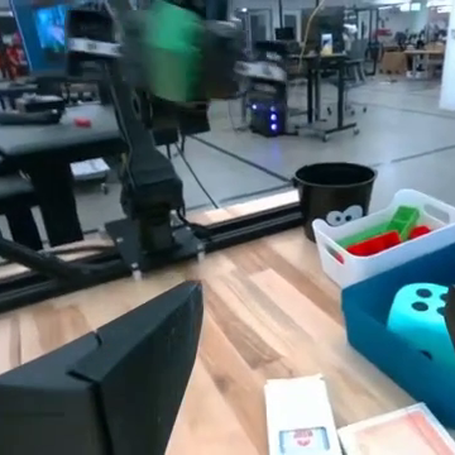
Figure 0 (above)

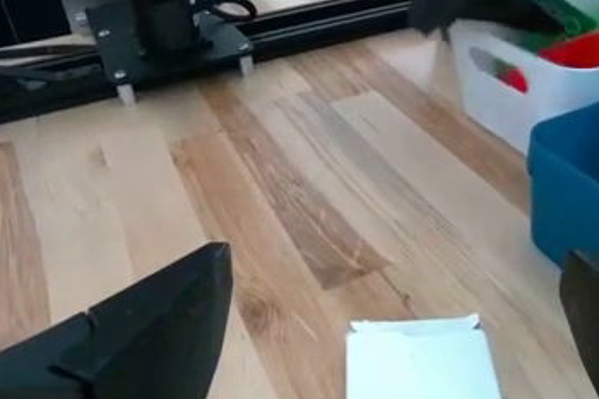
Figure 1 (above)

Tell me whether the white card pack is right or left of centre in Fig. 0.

right

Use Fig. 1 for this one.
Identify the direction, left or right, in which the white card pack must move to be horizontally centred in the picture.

left

